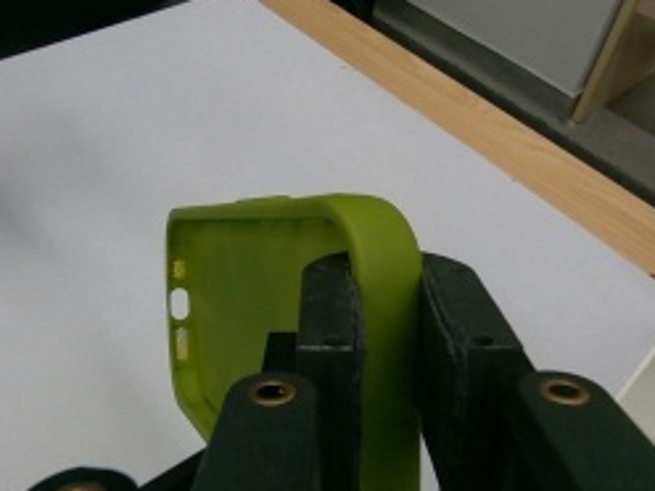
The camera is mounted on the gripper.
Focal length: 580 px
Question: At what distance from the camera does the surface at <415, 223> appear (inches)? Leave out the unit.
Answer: 17

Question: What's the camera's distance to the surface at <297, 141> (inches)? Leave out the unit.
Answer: 20

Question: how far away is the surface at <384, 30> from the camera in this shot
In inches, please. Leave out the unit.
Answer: 75

